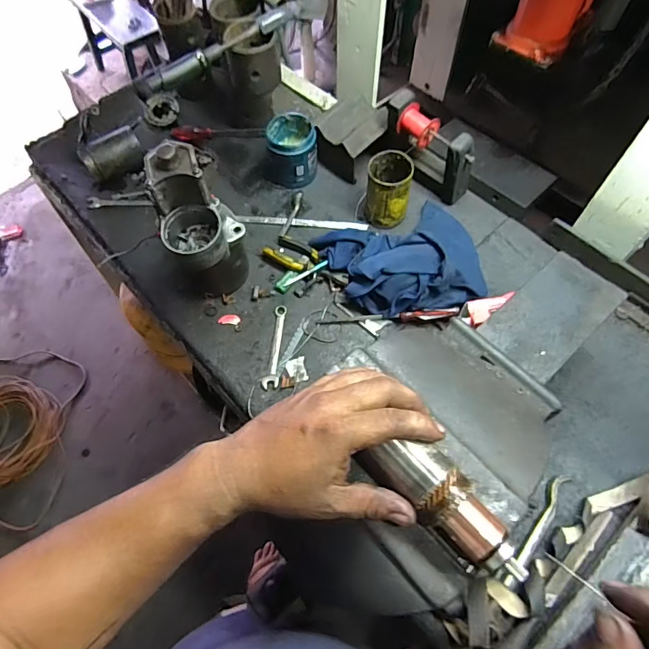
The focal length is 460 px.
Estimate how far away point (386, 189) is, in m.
0.767
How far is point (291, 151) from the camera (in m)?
0.823
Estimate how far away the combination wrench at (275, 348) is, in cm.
73.9
